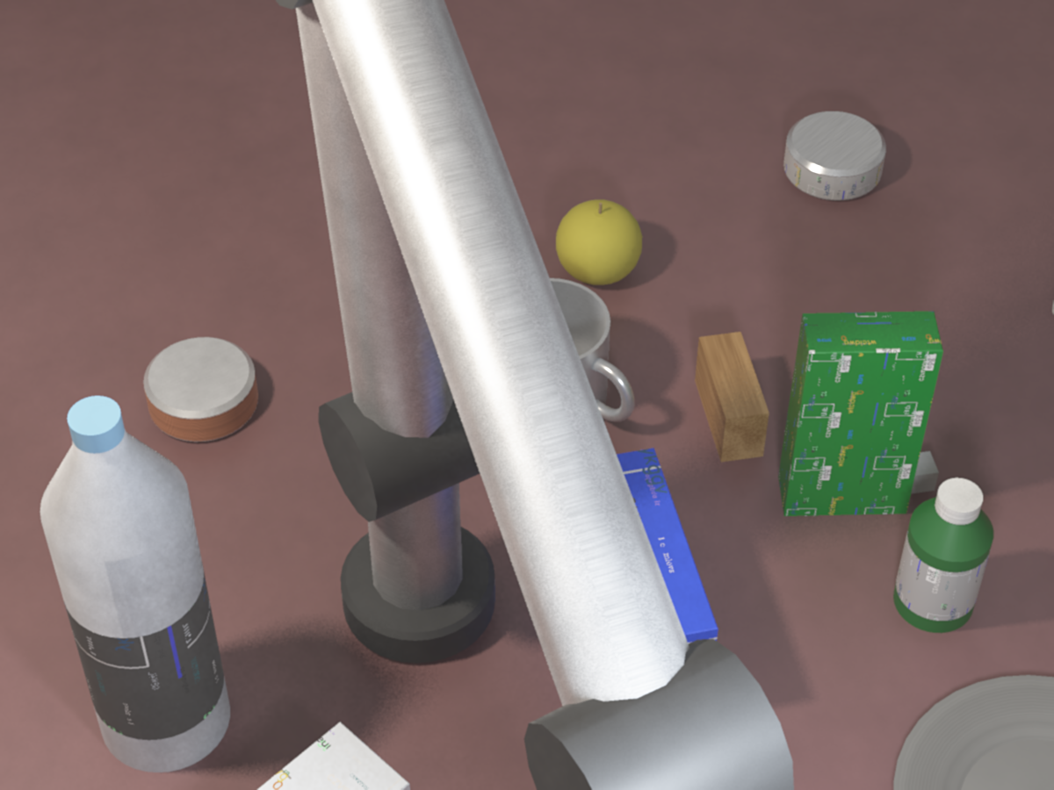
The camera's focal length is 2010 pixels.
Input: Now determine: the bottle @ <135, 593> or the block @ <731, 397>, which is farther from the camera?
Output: block
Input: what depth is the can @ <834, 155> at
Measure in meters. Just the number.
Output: 1.71
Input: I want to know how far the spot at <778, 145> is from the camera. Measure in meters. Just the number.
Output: 1.77
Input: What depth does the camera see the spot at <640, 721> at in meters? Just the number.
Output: 0.86
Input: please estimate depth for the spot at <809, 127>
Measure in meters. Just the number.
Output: 1.74
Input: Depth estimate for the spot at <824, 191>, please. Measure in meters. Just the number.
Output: 1.71
